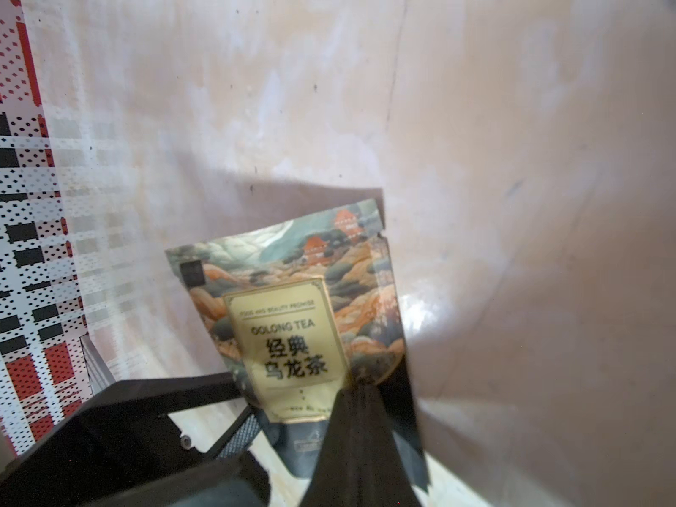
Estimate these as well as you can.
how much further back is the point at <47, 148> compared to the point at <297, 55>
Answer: roughly 237mm
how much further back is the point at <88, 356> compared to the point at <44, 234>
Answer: roughly 77mm
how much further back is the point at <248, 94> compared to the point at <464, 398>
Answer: roughly 26mm
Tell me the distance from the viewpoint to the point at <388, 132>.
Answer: roughly 73mm
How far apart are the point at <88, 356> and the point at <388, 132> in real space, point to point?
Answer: roughly 540mm
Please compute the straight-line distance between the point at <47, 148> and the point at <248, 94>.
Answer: roughly 362mm
